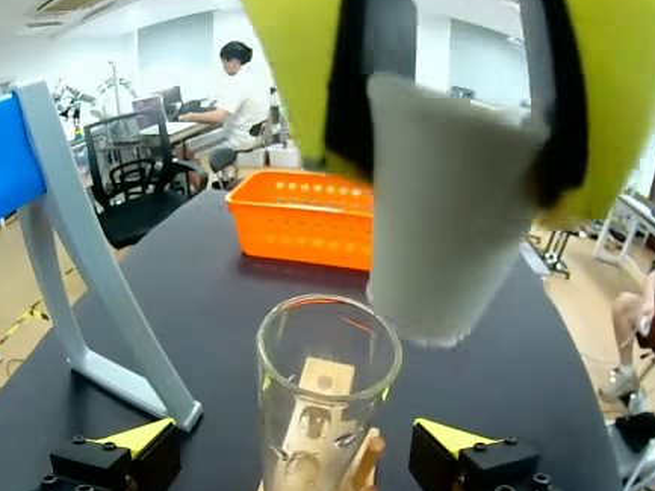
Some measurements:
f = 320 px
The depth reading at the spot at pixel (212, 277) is 40 cm.
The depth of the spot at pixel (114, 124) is 129 cm.
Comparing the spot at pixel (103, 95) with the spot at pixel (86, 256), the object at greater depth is the spot at pixel (103, 95).
